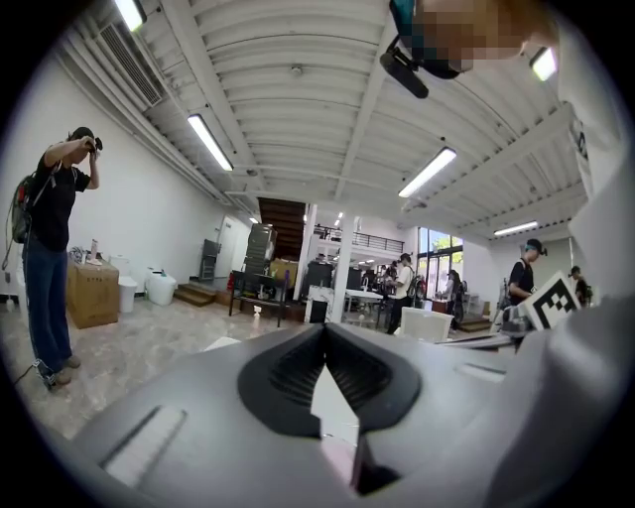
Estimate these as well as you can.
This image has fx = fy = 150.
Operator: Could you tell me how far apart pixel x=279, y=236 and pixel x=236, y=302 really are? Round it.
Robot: approx. 2.3 meters
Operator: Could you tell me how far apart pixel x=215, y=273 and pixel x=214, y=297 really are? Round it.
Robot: approx. 1.6 meters
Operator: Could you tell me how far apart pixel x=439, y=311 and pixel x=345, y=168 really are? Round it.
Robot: approx. 3.9 meters
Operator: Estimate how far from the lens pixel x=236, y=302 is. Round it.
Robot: approx. 2.8 meters
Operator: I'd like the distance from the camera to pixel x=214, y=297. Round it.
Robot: approx. 2.7 meters
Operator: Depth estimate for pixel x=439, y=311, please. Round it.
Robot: approx. 3.0 meters
